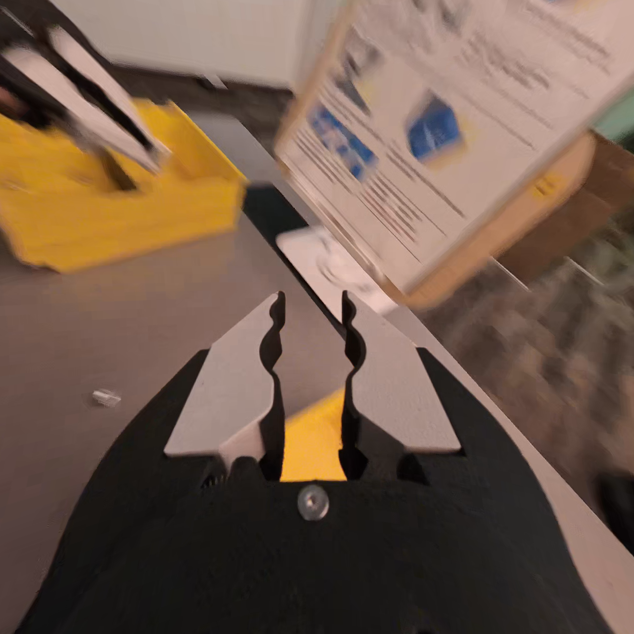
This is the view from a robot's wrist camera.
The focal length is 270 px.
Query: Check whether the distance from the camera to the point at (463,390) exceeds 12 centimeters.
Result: no
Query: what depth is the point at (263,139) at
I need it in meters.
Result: 2.236 meters
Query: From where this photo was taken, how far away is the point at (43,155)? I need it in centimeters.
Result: 40.5 centimeters
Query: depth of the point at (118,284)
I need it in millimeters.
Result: 373 millimeters
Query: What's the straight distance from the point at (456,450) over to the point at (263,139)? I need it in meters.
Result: 2.696 meters
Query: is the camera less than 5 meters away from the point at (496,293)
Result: yes
